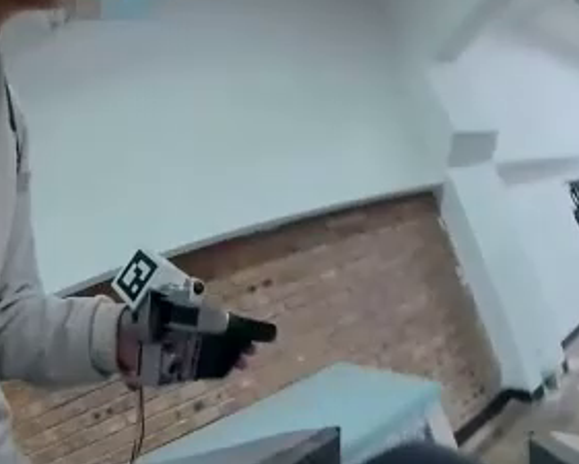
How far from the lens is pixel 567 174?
227.2 centimetres

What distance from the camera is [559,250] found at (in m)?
1.937

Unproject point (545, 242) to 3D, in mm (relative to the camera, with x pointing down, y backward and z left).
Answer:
(23, -1926, -1999)

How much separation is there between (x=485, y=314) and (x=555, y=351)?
577 mm

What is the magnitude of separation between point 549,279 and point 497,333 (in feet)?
2.900

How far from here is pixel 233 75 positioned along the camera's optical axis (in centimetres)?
164.5

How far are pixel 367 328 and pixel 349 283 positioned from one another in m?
0.249

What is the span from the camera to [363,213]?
1679mm

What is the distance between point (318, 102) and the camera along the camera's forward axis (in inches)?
66.33

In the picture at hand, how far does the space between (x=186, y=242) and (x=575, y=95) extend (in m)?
4.286

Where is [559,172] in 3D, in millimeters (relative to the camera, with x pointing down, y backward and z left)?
(-701, -2244, -2496)

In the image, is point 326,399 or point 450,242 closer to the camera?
point 326,399

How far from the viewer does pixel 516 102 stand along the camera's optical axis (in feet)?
7.134

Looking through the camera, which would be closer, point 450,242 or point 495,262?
point 495,262

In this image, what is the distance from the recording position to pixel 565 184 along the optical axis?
2218mm

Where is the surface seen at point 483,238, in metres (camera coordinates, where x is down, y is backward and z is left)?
(0.010, -1.544, -1.080)

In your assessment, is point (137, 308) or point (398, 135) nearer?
point (137, 308)

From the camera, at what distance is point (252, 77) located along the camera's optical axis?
1.658 metres

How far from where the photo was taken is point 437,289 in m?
1.620

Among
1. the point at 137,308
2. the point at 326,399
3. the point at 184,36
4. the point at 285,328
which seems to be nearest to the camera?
the point at 137,308

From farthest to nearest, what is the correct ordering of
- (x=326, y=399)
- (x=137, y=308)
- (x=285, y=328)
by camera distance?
(x=285, y=328)
(x=326, y=399)
(x=137, y=308)

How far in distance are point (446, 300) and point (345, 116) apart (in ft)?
3.904

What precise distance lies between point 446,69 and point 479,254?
118.2 cm
